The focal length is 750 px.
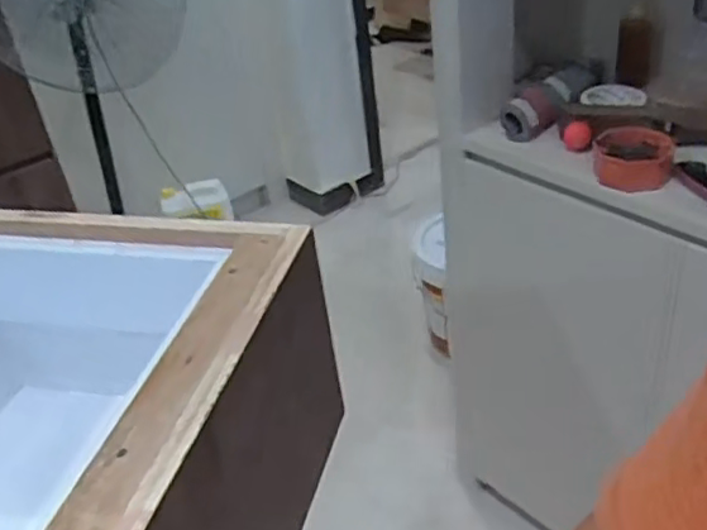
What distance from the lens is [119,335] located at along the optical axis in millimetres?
784

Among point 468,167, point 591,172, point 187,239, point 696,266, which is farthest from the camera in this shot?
point 468,167

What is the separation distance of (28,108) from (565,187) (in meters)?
1.721

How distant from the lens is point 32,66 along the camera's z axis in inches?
80.97

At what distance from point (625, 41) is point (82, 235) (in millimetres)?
855

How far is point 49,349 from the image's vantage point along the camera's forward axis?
81.6 centimetres

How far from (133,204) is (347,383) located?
1052 mm

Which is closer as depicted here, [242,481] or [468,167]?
[242,481]

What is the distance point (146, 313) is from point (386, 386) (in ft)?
3.652

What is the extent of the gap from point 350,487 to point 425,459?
0.577ft

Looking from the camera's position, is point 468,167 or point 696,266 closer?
point 696,266

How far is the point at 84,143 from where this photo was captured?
2241 mm

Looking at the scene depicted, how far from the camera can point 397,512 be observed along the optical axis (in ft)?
5.245

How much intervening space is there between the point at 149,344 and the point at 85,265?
11.2 centimetres

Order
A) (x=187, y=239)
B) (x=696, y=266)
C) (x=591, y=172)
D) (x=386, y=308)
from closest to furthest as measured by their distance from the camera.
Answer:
(x=187, y=239) < (x=696, y=266) < (x=591, y=172) < (x=386, y=308)

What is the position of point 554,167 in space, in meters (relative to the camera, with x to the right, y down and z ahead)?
(0.289, -0.140, 1.052)

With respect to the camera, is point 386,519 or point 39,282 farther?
point 386,519

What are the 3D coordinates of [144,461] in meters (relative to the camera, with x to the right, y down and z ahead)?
(-0.128, 0.121, 0.473)

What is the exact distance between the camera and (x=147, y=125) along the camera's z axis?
2261 millimetres

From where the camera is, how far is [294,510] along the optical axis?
0.641m

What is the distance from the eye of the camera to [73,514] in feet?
1.474

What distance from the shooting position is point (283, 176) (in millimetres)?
2707

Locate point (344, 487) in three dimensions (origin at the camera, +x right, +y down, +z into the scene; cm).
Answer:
(-1.6, 48.5, 163.6)
